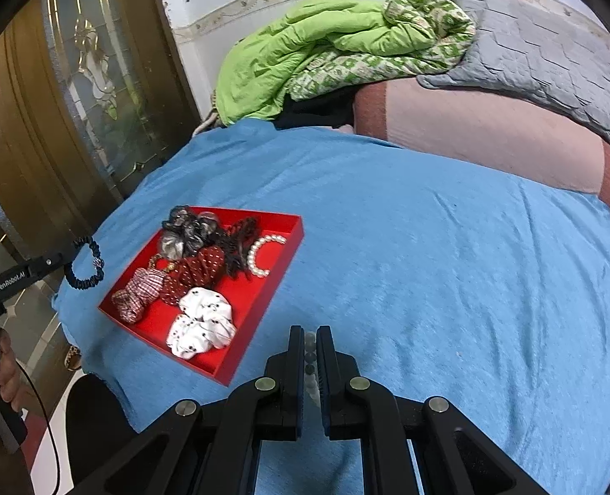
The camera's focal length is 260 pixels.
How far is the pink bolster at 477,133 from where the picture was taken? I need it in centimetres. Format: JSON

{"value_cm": 45.0}

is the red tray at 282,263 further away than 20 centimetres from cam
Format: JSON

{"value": true}

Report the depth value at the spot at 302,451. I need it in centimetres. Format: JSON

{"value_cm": 16.8}

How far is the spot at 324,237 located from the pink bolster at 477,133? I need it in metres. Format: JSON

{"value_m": 0.456}

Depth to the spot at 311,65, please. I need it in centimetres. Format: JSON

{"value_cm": 60.4}

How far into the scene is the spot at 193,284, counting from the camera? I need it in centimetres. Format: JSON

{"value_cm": 27.3}

